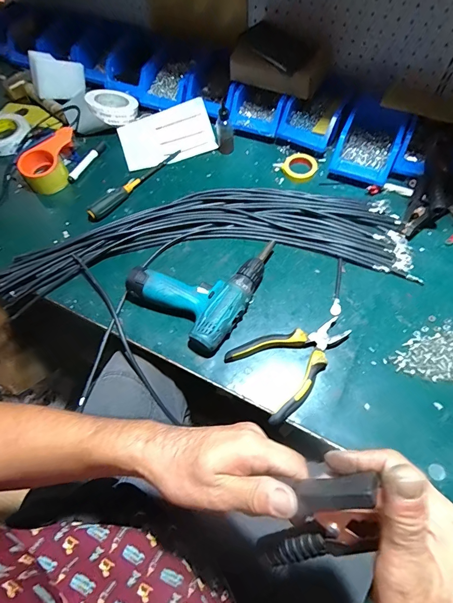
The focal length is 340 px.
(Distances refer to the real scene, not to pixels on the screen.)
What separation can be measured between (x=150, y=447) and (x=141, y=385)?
1.008 ft

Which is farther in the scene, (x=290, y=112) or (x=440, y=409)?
(x=290, y=112)

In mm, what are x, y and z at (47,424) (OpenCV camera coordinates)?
(-163, 112, 313)

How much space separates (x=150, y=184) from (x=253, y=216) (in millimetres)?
244

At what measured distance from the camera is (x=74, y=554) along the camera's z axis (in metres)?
0.32

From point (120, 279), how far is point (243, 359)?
0.27 metres

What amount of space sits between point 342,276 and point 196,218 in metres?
0.30

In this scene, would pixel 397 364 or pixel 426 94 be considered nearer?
pixel 397 364

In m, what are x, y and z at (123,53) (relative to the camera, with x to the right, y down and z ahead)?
(-0.269, -0.648, 0.895)

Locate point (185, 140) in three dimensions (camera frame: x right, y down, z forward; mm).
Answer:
(-97, -379, 811)

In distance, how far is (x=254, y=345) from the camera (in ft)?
1.82

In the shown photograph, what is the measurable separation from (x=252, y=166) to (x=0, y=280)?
1.837ft

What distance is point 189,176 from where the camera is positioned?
77.3 cm

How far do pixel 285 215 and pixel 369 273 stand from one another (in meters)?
0.20

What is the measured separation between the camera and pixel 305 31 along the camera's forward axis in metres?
0.74

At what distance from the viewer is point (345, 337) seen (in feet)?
1.84

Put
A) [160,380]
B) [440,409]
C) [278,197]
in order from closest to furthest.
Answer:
[440,409]
[160,380]
[278,197]

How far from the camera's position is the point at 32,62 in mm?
833

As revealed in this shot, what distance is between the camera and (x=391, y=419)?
1.656ft

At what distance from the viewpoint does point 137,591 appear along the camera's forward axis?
30.2 centimetres

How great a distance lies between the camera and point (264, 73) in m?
0.78

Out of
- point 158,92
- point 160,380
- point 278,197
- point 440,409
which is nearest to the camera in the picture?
point 440,409
